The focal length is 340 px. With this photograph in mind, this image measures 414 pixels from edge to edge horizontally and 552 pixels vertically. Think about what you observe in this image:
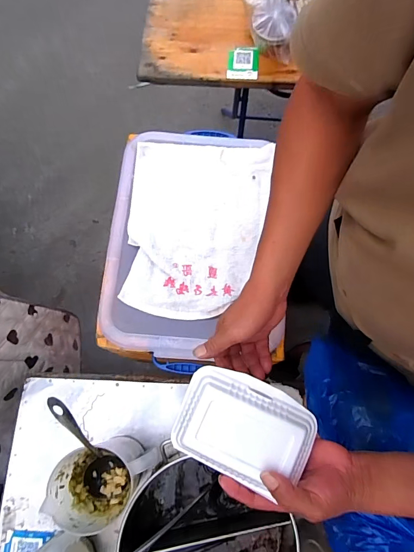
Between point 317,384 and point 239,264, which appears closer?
point 317,384

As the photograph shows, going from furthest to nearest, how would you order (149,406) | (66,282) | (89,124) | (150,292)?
(89,124)
(66,282)
(149,406)
(150,292)

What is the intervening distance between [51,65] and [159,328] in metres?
1.995

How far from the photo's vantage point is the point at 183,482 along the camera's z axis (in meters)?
0.697

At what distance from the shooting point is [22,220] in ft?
5.557

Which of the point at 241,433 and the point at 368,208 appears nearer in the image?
the point at 368,208

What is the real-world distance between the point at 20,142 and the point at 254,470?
199.3cm

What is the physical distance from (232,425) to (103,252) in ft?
4.497

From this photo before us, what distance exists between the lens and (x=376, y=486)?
36.6 cm

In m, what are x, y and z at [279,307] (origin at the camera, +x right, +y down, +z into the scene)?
(0.098, 0.044, 0.456)

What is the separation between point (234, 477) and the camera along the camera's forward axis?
385 mm

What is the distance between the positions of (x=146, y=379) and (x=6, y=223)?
130.8 centimetres

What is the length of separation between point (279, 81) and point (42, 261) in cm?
122.1

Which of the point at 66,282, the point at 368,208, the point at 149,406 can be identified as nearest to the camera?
the point at 368,208

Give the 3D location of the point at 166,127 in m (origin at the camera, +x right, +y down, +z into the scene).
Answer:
(-0.211, -0.775, 1.884)

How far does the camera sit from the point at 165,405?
0.782 m

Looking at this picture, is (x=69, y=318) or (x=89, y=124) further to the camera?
(x=89, y=124)

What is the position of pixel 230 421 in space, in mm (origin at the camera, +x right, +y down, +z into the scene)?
(28, 169, 385)

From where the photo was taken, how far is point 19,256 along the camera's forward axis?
1.613 m

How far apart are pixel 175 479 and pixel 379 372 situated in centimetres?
46.7

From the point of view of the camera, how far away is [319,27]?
27.7cm

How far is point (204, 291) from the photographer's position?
69.3 centimetres

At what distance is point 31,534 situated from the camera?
0.686 metres
